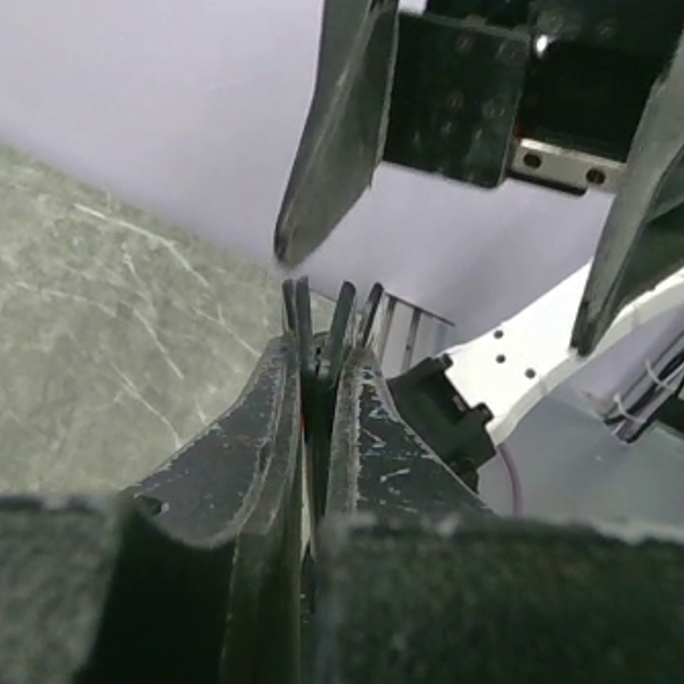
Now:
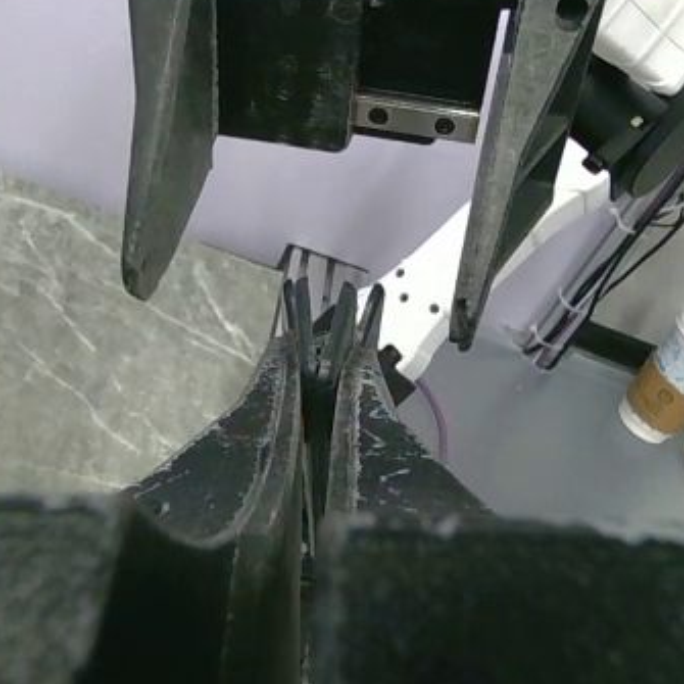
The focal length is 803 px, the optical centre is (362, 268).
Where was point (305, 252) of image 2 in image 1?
[392, 299]
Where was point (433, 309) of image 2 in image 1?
[530, 373]
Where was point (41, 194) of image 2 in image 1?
[145, 221]
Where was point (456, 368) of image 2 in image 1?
[535, 434]
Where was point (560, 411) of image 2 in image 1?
[639, 487]
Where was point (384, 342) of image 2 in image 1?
[472, 400]
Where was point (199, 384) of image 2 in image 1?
hidden
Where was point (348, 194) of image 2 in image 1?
[440, 246]
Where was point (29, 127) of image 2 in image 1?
[140, 155]
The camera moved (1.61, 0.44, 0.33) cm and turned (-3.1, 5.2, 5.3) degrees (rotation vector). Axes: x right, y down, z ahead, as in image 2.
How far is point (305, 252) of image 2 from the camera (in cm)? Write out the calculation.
In image 1: (392, 299)
Lens distortion: small
Without the rotation = (392, 299) rotated by (3.1, -5.2, -5.3) degrees = (320, 256)
Shift in x = 320 − 305 = 15 px
Pixels from centre = 320 − 362 = -42 px
Depth = (focal length × move right − pixels from centre × move ahead) ÷ shift = (803 × 1.61 − (-42) × 0.33) ÷ 15 = (1292.83 − (-13.86)) ÷ 15 = 1306.69 ÷ 15 = 87.1 cm
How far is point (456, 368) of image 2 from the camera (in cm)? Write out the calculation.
In image 1: (535, 434)
Lens distortion: small
Without the rotation = (535, 434) rotated by (3.1, -5.2, -5.3) degrees = (471, 374)
Shift in x = 471 − 456 = 15 px
Pixels from centre = 471 − 362 = 109 px
Depth = (focal length × move right − pixels from centre × move ahead) ÷ shift = (803 × 1.61 − 109 × 0.33) ÷ 15 = (1292.83 − 35.97) ÷ 15 = 1256.86 ÷ 15 = 83.8 cm
